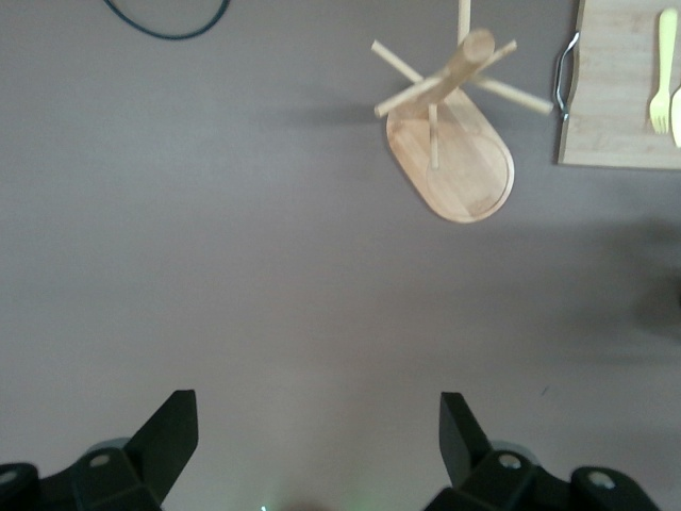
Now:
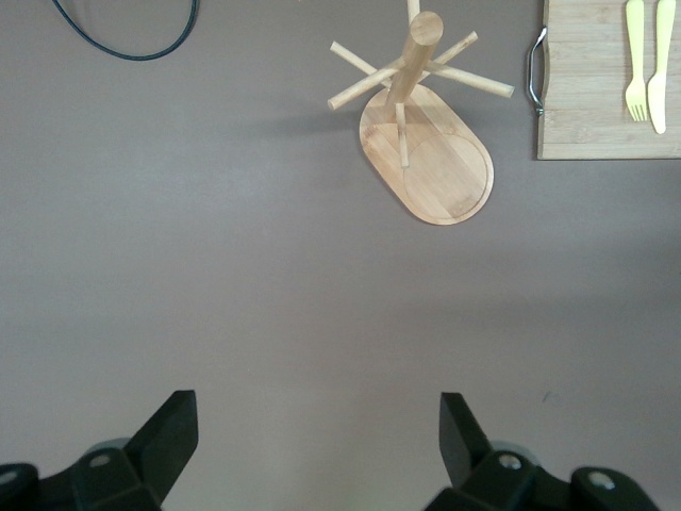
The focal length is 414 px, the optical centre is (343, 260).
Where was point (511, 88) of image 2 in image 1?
[550, 106]
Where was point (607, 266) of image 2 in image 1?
[614, 271]
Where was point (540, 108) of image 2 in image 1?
[565, 113]
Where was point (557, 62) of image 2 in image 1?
[586, 69]
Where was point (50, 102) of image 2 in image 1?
[79, 77]
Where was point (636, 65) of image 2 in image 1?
[664, 77]
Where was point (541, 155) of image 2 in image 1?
[561, 160]
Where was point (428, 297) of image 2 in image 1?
[441, 290]
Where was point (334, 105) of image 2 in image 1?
[380, 112]
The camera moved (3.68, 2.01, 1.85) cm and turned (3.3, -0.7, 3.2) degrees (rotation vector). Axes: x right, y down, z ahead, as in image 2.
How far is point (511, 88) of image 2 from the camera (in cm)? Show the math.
In image 1: (550, 106)
Lens distortion: small
With the camera's turn undone = (550, 106) rotated by (-3.3, 0.7, -3.2) degrees = (544, 121)
Parallax in x = 544 - 511 = 33 px
Pixels from centre = 544 - 343 = 201 px
Depth = (focal length * move right - pixels from centre * move ahead) / parallax = (414 * 3.68 - 201 * 1.85) / 33 = (1523.52 - 371.85) / 33 = 1151.67 / 33 = 34.9 cm
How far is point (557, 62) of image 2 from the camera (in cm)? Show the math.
In image 1: (586, 69)
Lens distortion: small
With the camera's turn undone = (586, 69) rotated by (-3.3, 0.7, -3.2) degrees = (576, 83)
Parallax in y = 83 - 62 = 21 px
Pixels from centre = 83 - 260 = -177 px
Depth = (focal length * move down - pixels from centre * move ahead) / parallax = (414 * 2.01 - (-177) * 1.85) / 21 = (832.14 - (-327.45)) / 21 = 1159.59 / 21 = 55.2 cm
